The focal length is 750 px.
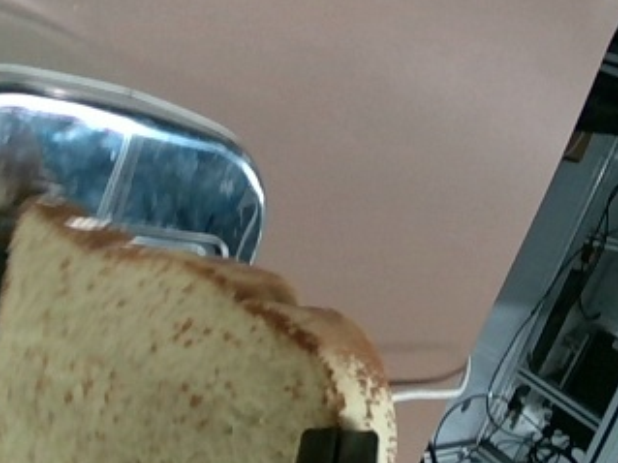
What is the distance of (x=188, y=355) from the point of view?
0.182m

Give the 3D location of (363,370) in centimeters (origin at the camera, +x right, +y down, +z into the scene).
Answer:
(1.2, 3.0, 16.3)

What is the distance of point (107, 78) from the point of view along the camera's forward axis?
436 millimetres

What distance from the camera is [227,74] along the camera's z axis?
19.07 inches

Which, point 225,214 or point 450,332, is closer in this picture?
point 225,214

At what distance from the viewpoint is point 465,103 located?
25.17 inches

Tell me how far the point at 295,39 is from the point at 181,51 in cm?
8.5

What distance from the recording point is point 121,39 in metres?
0.433

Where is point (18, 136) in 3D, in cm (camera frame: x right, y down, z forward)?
(-8.7, -2.9, 23.4)

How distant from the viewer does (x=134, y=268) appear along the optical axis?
0.646 feet

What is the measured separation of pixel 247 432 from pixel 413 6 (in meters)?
0.452

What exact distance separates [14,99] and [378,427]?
14.9 centimetres

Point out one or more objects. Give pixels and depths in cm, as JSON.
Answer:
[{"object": "bread", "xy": [152, 405], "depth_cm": 18.6}]

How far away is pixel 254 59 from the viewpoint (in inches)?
19.35

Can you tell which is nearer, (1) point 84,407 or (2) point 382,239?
(1) point 84,407

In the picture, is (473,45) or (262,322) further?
(473,45)

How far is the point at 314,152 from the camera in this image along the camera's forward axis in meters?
0.558

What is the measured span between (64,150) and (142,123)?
2.9 cm
